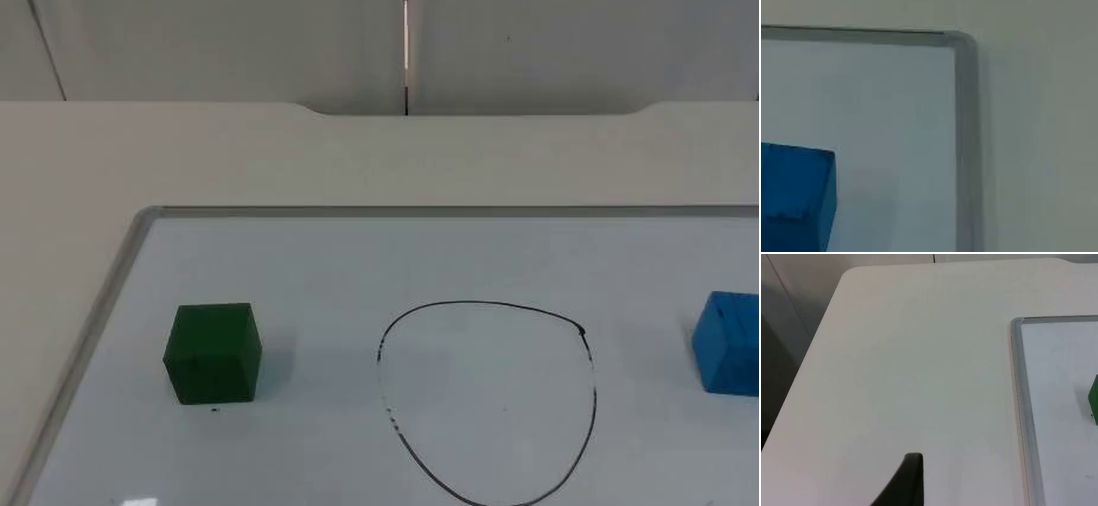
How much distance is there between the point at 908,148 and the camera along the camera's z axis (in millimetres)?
514

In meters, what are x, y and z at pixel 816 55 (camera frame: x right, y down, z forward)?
(-0.083, -0.052, 0.574)

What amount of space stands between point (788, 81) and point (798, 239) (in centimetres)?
16.7

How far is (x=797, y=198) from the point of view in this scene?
411 mm

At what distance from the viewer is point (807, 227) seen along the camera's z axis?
40.7 centimetres

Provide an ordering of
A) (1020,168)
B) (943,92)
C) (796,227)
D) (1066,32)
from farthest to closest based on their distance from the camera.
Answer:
(1066,32)
(943,92)
(1020,168)
(796,227)

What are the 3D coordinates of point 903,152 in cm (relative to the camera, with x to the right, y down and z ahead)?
(-1.7, 1.7, 51.1)

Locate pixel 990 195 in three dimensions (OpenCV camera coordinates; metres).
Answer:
(0.038, 0.044, 0.491)

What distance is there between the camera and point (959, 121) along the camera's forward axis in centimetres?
53.4

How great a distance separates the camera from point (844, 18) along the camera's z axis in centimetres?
61.2

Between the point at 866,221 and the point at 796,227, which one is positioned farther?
the point at 866,221

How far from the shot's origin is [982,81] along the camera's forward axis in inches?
22.30

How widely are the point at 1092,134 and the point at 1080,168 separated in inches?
1.32

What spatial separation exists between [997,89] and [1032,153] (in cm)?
6.4

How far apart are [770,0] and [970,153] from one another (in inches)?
8.75

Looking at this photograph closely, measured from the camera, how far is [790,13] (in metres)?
0.61

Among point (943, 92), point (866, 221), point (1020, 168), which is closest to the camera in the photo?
point (866, 221)

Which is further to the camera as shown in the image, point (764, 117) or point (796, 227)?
point (764, 117)

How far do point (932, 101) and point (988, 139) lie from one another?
0.05m

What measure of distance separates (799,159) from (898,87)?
0.463 ft

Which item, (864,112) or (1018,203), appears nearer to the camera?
(1018,203)

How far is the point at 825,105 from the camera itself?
538 millimetres

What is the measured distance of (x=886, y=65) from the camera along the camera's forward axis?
57.0 cm
